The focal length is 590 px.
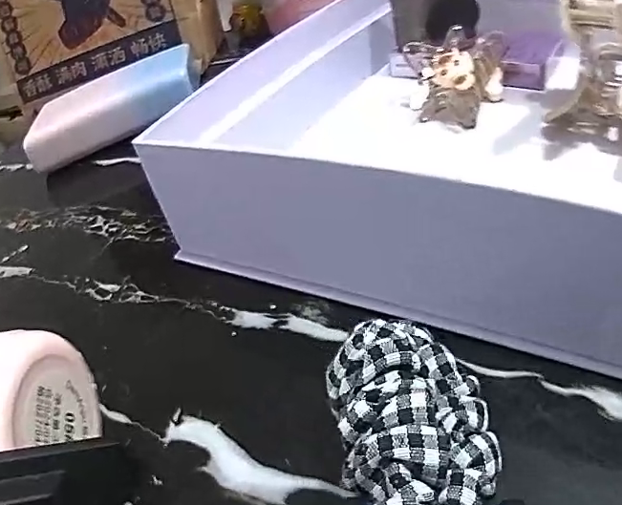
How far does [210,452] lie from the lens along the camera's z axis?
0.17 m

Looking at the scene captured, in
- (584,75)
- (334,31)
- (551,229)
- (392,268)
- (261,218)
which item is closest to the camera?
(551,229)

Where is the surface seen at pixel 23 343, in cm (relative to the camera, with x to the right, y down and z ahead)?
(-7.3, 1.9, 13.4)

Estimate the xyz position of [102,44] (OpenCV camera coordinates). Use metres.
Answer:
(-0.159, -0.158, 0.402)

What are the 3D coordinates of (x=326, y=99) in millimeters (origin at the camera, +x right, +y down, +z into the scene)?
(6, -83, 311)

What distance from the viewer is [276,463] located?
0.16 metres

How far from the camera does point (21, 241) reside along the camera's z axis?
0.32 meters

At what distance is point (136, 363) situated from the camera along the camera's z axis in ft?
0.70

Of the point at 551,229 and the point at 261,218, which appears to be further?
the point at 261,218

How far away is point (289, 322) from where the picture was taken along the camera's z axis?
207 millimetres

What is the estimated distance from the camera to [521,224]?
5.60 inches

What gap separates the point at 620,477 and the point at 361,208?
0.347ft

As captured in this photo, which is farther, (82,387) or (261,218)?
(261,218)

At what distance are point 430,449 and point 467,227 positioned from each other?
0.07 meters

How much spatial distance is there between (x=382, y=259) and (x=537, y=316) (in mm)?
50

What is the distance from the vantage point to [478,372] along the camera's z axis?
16.9cm

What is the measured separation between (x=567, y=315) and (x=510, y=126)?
0.463 feet

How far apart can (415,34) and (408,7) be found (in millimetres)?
17

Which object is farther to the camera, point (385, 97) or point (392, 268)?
point (385, 97)

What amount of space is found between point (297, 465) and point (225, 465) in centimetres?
2.3

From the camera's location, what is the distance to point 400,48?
12.62 inches

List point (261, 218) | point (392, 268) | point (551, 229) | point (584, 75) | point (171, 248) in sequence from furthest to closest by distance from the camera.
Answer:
point (171, 248) → point (584, 75) → point (261, 218) → point (392, 268) → point (551, 229)

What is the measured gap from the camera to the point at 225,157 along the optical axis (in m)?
0.19
